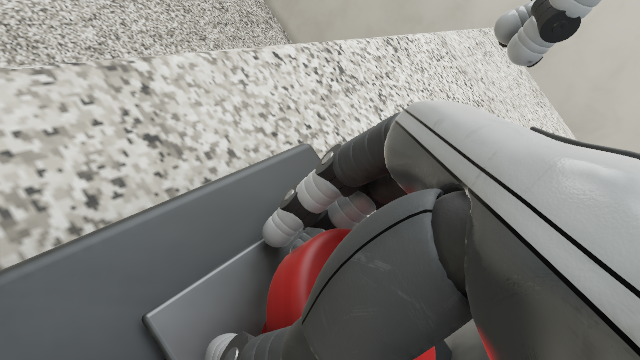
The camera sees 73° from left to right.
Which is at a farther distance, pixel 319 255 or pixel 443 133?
pixel 319 255

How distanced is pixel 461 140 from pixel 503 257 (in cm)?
3.6

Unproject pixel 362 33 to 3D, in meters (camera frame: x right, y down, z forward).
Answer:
(0.168, -0.578, 1.715)

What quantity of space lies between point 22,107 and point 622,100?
158.9 centimetres

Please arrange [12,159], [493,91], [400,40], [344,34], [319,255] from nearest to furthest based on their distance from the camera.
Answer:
[319,255]
[12,159]
[400,40]
[493,91]
[344,34]

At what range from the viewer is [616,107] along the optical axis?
1359 millimetres

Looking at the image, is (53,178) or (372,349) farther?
(53,178)

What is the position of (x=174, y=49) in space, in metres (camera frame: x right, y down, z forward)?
(-0.459, -0.411, 1.371)

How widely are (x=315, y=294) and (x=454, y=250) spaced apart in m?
0.03

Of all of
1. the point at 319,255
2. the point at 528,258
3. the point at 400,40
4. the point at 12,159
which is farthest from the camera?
the point at 400,40

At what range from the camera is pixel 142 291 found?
15.1 centimetres

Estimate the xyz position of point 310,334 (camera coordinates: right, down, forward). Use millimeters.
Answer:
(-2, 35, 98)

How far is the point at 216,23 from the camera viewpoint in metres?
1.59

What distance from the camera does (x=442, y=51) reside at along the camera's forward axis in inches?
25.23

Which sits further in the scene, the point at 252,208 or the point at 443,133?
the point at 252,208

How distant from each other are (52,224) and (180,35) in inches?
54.93

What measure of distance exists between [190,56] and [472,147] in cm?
21.9

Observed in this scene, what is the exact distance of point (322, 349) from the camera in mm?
95

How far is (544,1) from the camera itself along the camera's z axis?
6.57 inches

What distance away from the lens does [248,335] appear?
12.9 centimetres

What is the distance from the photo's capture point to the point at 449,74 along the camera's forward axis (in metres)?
0.61

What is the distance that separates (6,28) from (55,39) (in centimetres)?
10.2

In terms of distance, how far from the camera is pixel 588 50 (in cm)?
135.2
